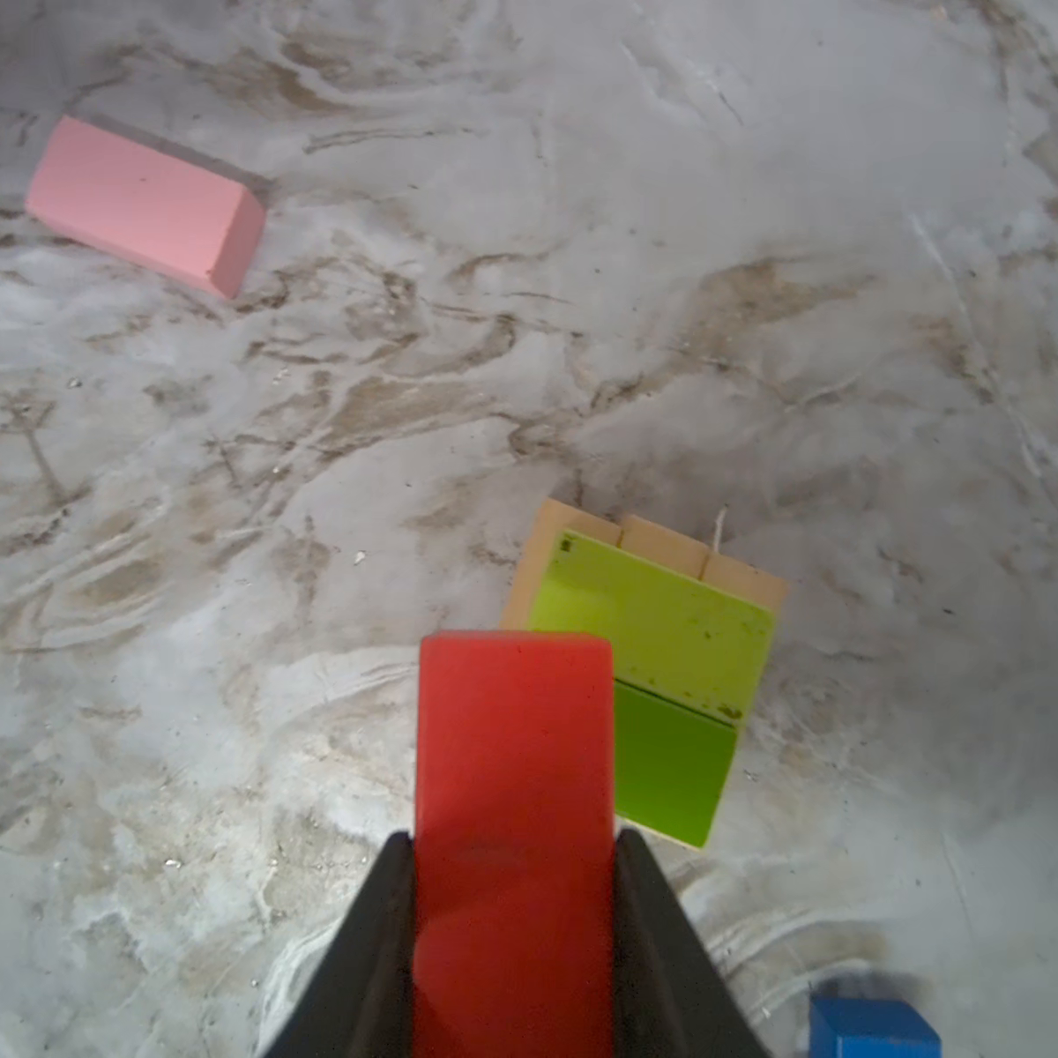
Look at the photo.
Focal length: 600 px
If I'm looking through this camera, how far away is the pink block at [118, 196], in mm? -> 175 millimeters
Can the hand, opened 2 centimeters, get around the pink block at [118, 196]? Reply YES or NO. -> NO
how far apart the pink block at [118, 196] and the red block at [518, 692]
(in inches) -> 7.3 inches
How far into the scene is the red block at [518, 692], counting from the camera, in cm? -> 8.8 centimeters
